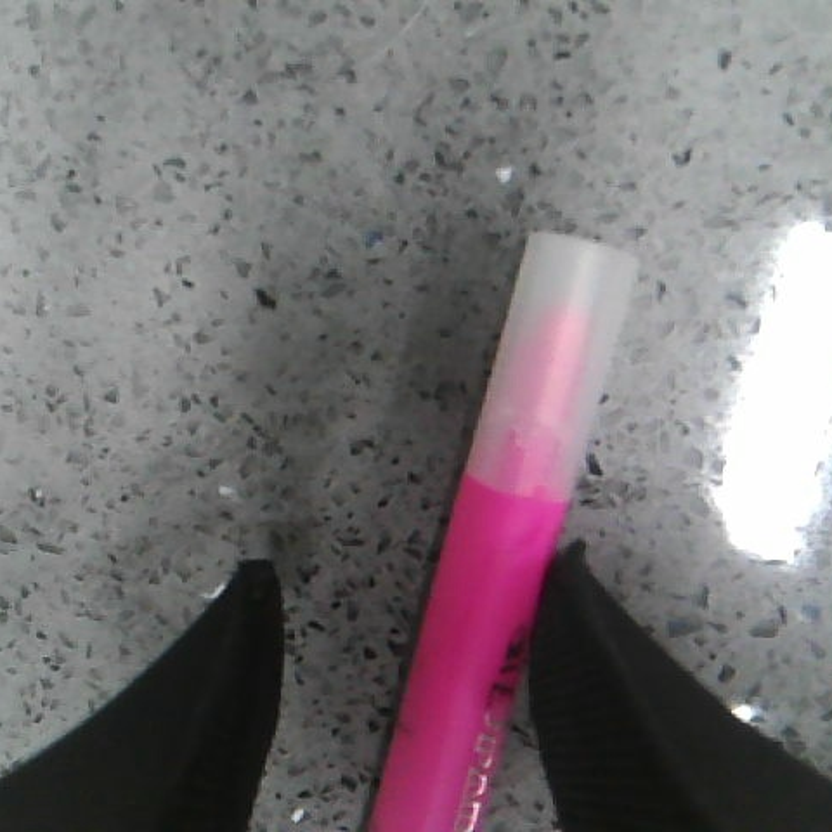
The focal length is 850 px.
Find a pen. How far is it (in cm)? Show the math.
Location: (572, 290)
Endpoints: (449, 527), (551, 555)
Size in the image = √((551 − 449)² + (555 − 527)²) = 106 px
Actual size ≈ 1.5 cm
Distance = focal length × actual size / size in the image = 850 × 1.5 / 106 = 12.0 cm
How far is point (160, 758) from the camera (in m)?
0.07
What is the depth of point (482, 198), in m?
0.13
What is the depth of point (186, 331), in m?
0.14
